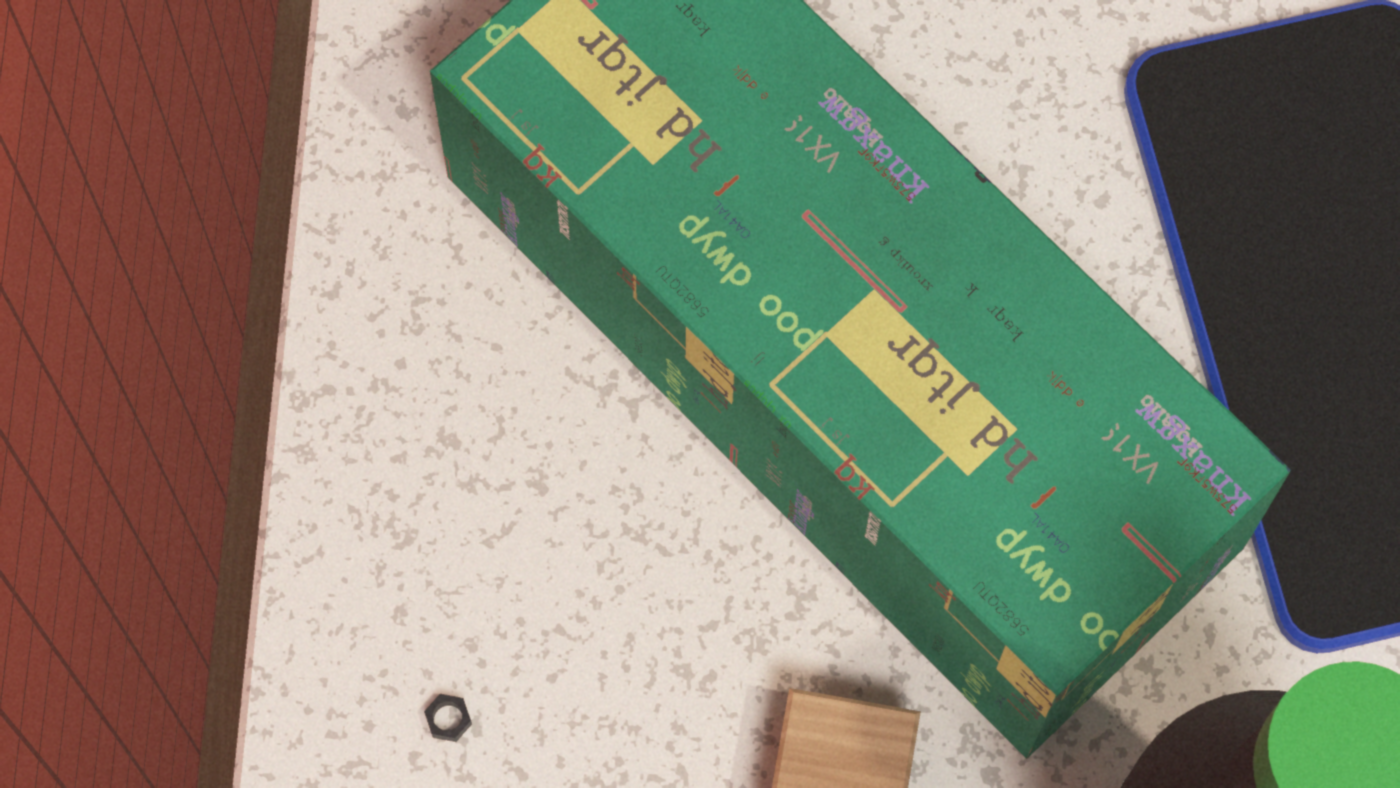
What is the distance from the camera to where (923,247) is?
32.45 inches

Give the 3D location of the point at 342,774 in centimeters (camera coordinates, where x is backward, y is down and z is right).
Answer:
(-86.2, 8.7, -8.2)

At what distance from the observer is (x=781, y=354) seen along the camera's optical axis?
2.680ft

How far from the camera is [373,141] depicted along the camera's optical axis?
906 millimetres

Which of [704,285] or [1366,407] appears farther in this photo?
[1366,407]

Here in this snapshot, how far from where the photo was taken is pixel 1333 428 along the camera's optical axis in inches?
34.61

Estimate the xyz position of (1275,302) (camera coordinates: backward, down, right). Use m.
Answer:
(-0.888, -0.022, 0.136)

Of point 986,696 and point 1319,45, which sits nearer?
point 986,696

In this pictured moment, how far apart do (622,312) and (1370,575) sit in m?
0.18

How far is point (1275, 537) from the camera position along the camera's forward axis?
871 millimetres

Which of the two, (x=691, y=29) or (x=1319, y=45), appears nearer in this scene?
(x=691, y=29)

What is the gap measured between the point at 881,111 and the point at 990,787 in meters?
0.16

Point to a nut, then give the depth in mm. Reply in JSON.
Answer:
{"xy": [440, 704], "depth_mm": 863}

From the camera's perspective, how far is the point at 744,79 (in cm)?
83.5

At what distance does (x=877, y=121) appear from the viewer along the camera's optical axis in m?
0.83

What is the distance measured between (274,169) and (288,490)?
98.1cm

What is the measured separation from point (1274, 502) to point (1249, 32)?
11.7 cm

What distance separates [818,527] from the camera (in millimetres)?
860
